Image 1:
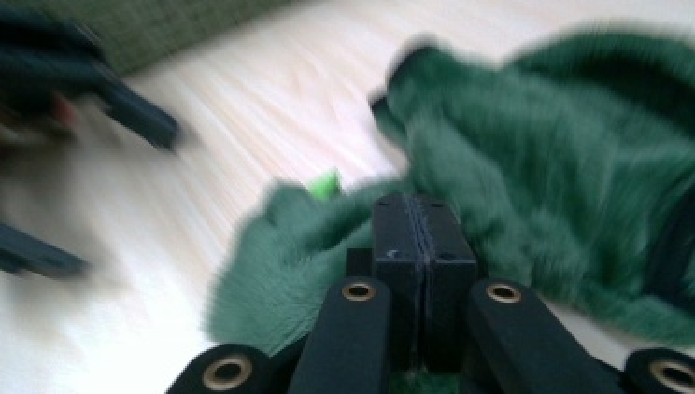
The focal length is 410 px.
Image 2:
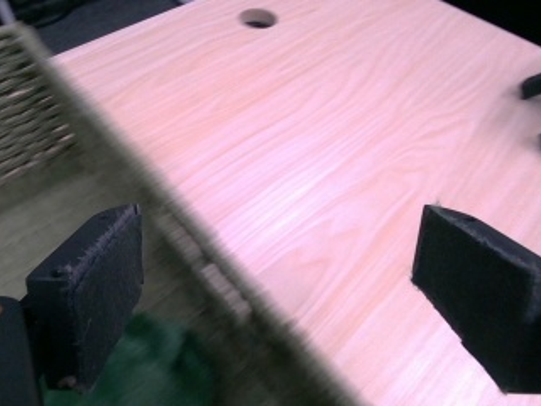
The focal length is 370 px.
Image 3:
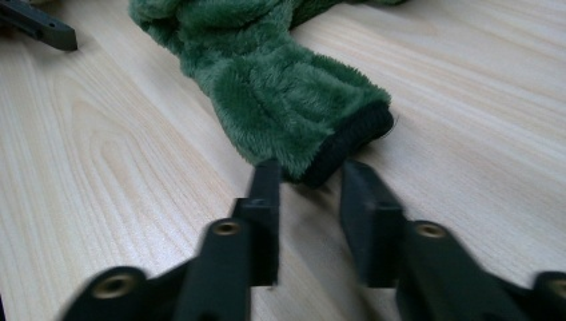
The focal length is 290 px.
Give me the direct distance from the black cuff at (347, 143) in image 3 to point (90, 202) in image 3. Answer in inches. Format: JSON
{"value_in": 5.2}

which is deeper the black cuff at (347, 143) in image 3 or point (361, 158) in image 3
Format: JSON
{"value": "point (361, 158) in image 3"}

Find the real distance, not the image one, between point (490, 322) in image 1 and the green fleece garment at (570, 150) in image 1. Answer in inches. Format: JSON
{"value_in": 4.5}

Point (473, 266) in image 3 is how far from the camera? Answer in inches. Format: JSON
{"value_in": 2.2}

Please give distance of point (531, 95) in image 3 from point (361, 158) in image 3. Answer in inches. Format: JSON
{"value_in": 3.0}

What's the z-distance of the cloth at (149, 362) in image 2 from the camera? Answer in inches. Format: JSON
{"value_in": 8.4}

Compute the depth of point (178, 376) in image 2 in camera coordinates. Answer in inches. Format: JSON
{"value_in": 8.4}

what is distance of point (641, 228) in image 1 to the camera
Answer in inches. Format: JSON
{"value_in": 5.3}

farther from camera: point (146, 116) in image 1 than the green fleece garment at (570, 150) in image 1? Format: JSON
{"value": true}

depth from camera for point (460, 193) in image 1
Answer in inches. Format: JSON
{"value_in": 5.8}

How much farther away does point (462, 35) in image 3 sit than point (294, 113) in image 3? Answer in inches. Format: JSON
{"value_in": 1.8}

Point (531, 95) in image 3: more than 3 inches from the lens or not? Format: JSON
{"value": true}

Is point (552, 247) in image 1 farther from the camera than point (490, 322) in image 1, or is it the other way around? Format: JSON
{"value": "point (552, 247) in image 1"}

